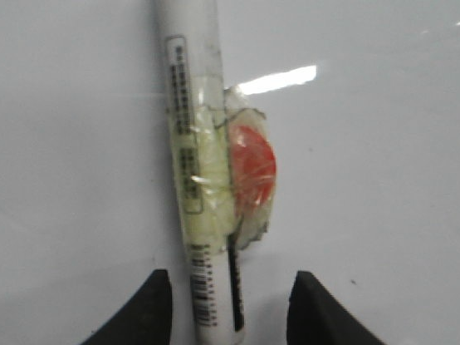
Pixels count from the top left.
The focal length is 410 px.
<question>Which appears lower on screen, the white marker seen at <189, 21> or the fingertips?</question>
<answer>In the image, the fingertips appear lower than the white marker seen at <189, 21>.</answer>
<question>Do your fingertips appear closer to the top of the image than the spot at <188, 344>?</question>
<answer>Yes.</answer>
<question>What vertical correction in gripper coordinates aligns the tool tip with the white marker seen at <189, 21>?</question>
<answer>The gripper should go 7.3 cm up.</answer>
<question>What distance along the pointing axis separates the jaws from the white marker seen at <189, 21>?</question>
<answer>1.0 cm from the fingertips.</answer>
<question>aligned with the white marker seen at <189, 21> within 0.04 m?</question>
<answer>no</answer>
